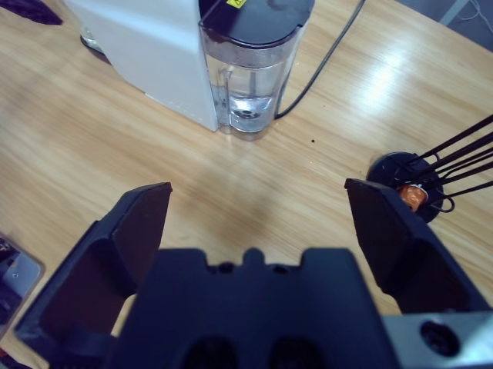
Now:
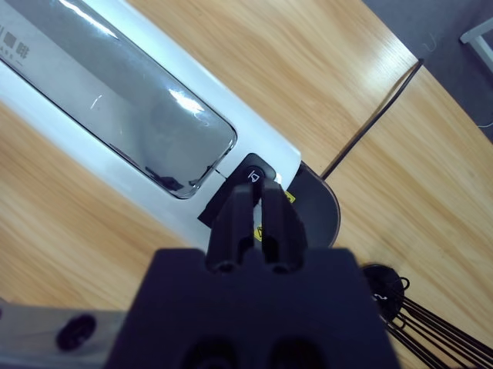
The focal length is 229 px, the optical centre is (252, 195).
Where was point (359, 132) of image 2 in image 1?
[336, 41]
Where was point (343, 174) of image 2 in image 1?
[332, 75]
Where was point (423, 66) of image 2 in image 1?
out of view
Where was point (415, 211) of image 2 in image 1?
[418, 100]
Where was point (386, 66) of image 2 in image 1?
out of view
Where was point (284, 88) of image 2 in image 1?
hidden
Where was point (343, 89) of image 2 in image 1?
[312, 14]
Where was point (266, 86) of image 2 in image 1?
hidden
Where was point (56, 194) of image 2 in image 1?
[65, 123]
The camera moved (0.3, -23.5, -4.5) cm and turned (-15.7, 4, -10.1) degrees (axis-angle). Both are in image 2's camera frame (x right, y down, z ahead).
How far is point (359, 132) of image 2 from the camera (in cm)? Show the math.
In image 1: (336, 41)
Lens distortion: small
With the camera's turn undone = (336, 41) rotated by (15.7, -4, 10.1) degrees = (375, -44)
Parallax in y = -44 - 132 = -176 px
Pixels from centre = -44 - 195 = -239 px
Depth = (focal length * move down - pixels from centre * move ahead) / parallax = (229 * (-23.5) - (-239) * (-4.5)) / (-176) = (-5381.5 - 1075.5) / (-176) = -6457 / (-176) = 36.7 cm
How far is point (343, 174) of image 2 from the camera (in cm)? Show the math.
In image 1: (332, 75)
Lens distortion: small
With the camera's turn undone = (332, 75) rotated by (15.7, -4, 10.1) degrees = (358, 4)
Parallax in y = 4 - 174 = -170 px
Pixels from centre = 4 - 195 = -191 px
Depth = (focal length * move down - pixels from centre * move ahead) / parallax = (229 * (-23.5) - (-191) * (-4.5)) / (-170) = (-5381.5 - 859.5) / (-170) = -6241 / (-170) = 36.7 cm
